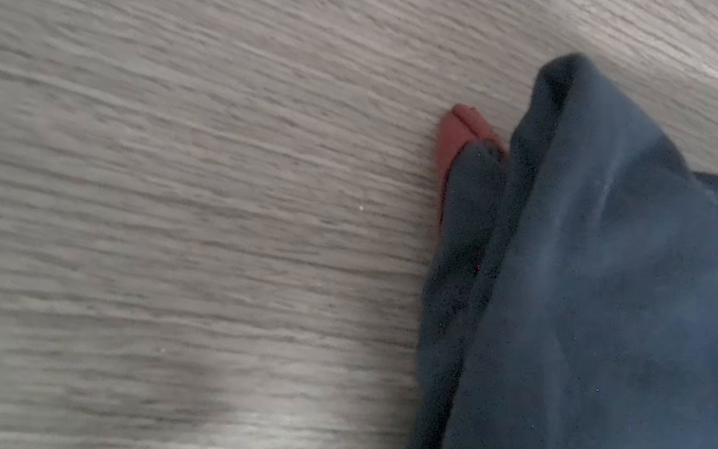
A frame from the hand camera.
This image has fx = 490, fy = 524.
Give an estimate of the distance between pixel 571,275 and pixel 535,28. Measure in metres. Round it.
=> 0.07 metres
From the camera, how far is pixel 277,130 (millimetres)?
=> 119 millimetres
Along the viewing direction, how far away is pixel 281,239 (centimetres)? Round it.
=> 12 centimetres
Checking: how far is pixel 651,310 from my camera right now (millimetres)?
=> 117 millimetres
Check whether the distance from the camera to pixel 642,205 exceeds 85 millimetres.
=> Yep
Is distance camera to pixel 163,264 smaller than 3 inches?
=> Nope
